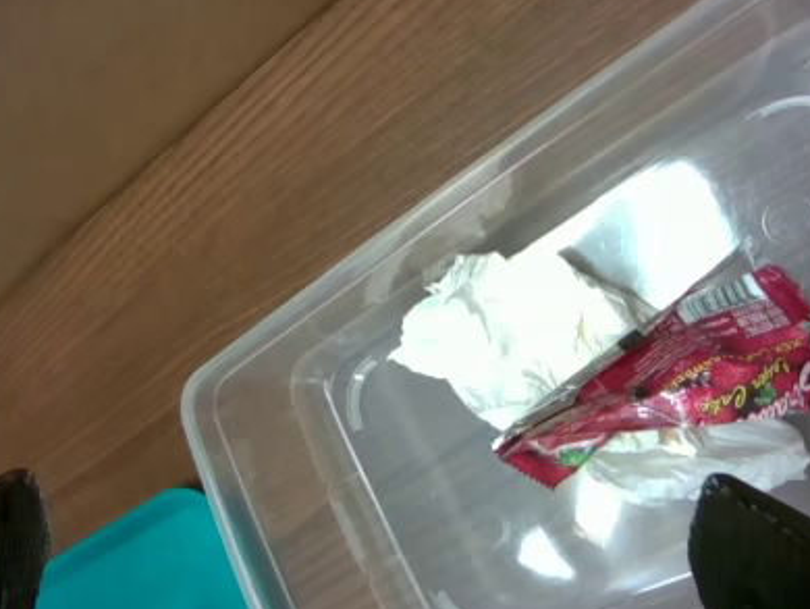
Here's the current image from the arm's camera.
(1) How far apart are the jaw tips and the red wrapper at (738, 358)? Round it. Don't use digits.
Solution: twenty-one centimetres
